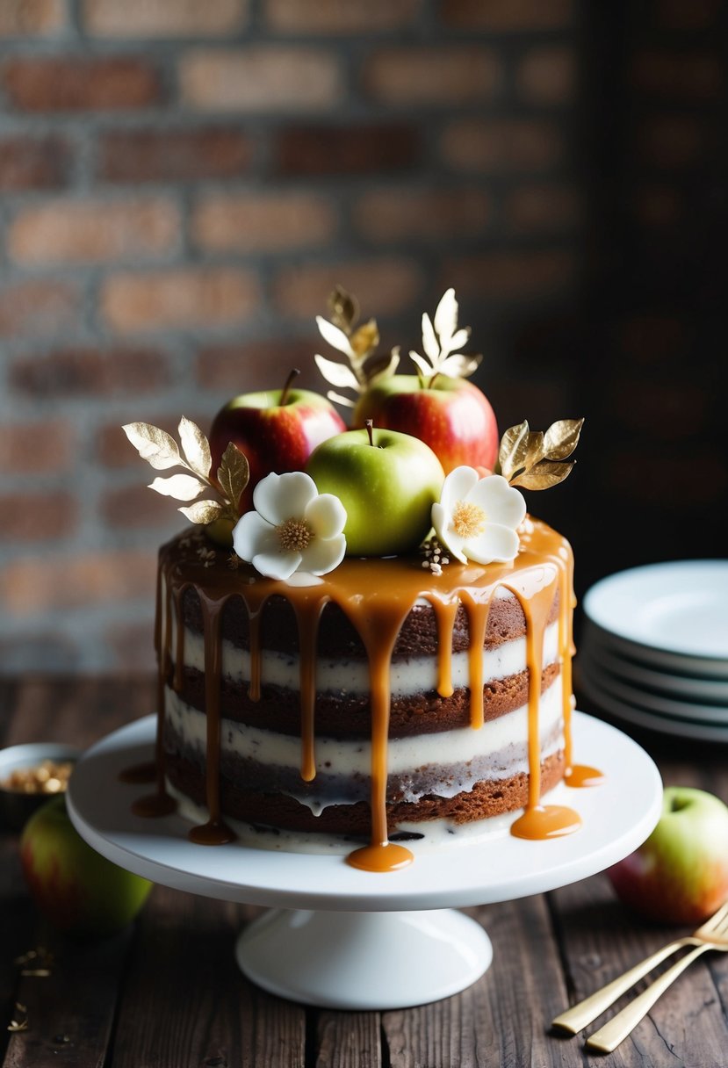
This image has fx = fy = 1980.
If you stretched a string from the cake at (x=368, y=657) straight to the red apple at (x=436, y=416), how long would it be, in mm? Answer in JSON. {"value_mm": 138}
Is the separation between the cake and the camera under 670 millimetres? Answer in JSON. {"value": false}
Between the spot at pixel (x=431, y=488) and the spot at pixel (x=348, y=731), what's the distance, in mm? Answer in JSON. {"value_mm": 124}
